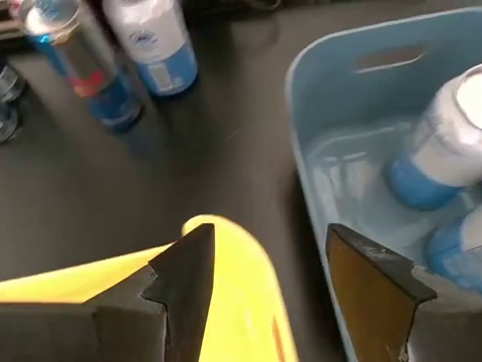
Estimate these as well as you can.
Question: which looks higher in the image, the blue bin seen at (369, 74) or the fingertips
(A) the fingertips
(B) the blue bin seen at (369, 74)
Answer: B

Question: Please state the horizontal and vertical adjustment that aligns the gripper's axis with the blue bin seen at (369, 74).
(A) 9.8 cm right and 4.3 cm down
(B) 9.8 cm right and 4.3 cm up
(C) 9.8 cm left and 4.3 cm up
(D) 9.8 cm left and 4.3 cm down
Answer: B

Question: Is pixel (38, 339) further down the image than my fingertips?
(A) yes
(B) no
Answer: A

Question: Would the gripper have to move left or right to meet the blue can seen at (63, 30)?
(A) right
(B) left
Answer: B

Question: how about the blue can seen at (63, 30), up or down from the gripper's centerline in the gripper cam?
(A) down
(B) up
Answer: B

